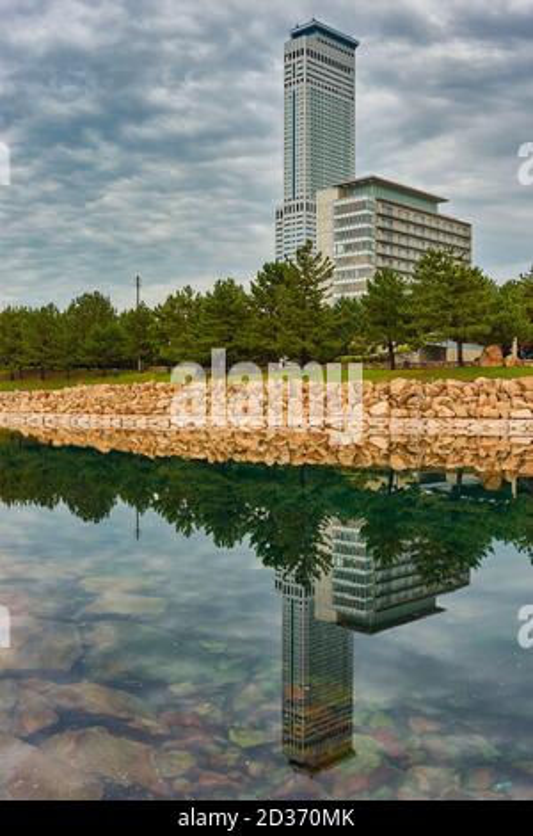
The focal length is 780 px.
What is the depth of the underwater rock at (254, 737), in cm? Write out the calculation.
Opposite edges: (228, 737), (275, 739)
Actual size: about 30.2 cm
Apparent size = sqrt((275 - 228)^2 + (739 - 737)^2) = 47 px
Depth = focal length * actual size / apparent size = 780 * 30.2 / 47 = 501.2 cm
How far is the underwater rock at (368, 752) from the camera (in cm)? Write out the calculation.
Opposite edges: (365, 733), (365, 772)
Actual size: about 24.0 cm
Apparent size = 772 - 733 = 39 px
Depth = focal length * actual size / apparent size = 780 * 24.0 / 39 = 480.0 cm
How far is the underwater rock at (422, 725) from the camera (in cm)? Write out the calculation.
Opposite edges: (408, 726), (439, 724)
Actual size: about 20.7 cm
Apparent size = sqrt((439 - 408)^2 + (726 - 724)^2) = 31 px
Depth = focal length * actual size / apparent size = 780 * 20.7 / 31 = 520.8 cm
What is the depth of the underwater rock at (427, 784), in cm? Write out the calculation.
Opposite edges: (397, 788), (459, 788)
Actual size: about 35.6 cm
Apparent size = 459 - 397 = 62 px
Depth = focal length * actual size / apparent size = 780 * 35.6 / 62 = 447.9 cm
